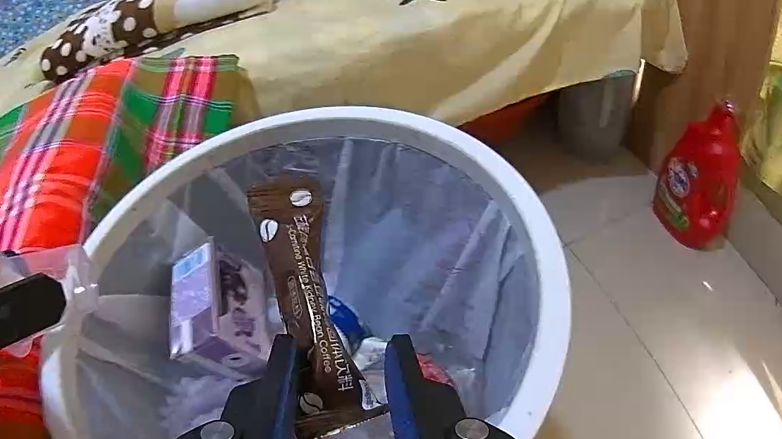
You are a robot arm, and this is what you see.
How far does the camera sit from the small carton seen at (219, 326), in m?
0.21 meters

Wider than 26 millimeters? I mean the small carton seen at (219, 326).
yes

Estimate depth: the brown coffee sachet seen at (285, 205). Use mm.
143 millimeters

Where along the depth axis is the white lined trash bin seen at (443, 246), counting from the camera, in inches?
10 inches

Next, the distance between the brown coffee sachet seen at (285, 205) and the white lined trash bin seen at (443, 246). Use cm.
13 centimeters

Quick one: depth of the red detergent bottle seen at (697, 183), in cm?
58 centimeters

